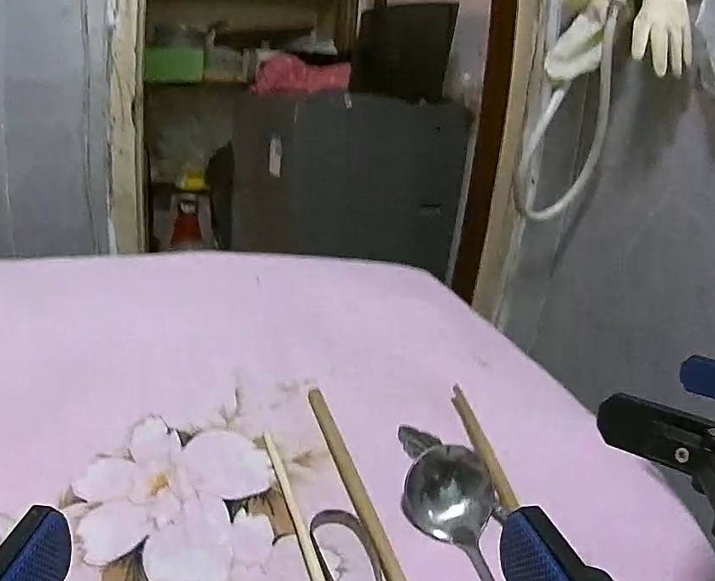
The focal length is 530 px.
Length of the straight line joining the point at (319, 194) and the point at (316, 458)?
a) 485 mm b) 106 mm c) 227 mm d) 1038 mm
d
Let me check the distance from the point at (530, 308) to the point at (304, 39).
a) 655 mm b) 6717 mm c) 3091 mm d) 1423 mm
d
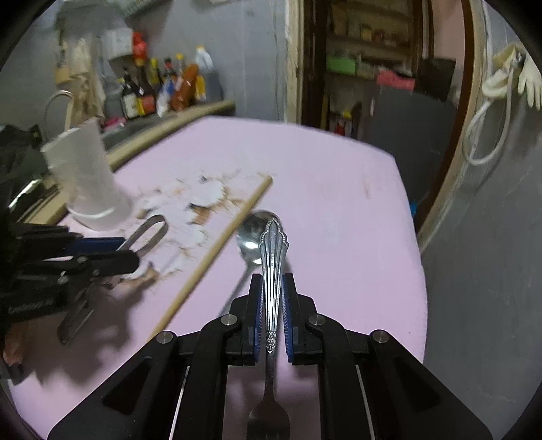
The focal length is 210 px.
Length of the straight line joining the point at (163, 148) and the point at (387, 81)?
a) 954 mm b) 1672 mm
b
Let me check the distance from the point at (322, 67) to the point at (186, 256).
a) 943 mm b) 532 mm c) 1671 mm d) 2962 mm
c
